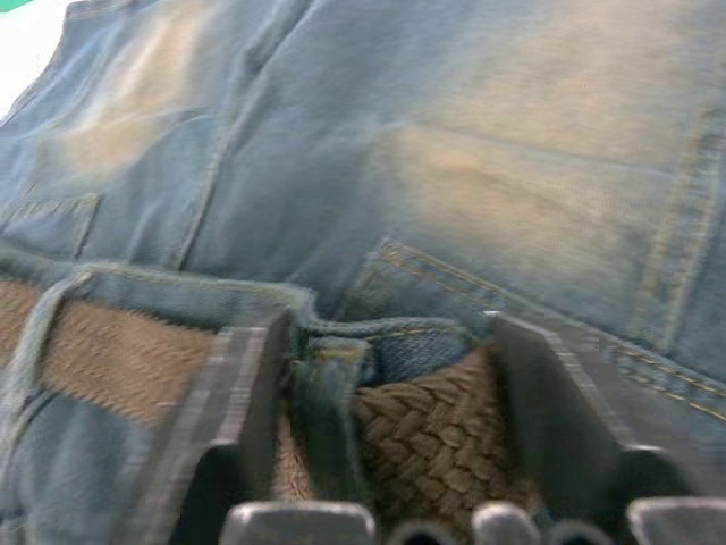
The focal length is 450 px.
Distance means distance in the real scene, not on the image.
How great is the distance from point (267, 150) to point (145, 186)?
73 mm

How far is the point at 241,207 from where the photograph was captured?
0.19 m

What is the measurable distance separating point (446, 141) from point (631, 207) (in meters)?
0.07

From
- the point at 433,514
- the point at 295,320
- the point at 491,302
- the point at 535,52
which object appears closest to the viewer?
the point at 433,514

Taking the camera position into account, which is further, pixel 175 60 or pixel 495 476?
pixel 175 60

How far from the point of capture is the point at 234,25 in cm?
26.7

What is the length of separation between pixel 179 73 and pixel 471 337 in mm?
251

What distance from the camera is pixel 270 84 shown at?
226 mm

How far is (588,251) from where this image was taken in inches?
5.23

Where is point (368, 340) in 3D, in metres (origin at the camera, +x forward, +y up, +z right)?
(0.099, -0.015, 0.001)

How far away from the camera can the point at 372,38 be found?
0.695 feet

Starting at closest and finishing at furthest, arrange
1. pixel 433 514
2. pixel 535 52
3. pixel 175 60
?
pixel 433 514, pixel 535 52, pixel 175 60

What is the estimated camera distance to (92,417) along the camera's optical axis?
120 mm

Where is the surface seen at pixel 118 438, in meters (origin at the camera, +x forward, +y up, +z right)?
(0.116, -0.044, -0.065)

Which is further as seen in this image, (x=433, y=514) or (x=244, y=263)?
(x=244, y=263)

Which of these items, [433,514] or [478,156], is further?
[478,156]

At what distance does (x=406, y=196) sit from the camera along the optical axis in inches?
6.47

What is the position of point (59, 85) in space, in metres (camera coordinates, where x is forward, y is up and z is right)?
(0.343, 0.146, -0.239)

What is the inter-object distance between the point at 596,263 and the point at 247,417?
0.11m

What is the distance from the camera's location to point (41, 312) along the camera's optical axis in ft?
0.43

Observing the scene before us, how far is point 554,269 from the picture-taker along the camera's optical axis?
0.438 ft

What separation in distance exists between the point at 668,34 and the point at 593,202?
0.08 m

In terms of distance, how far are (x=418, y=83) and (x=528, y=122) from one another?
5.2 cm
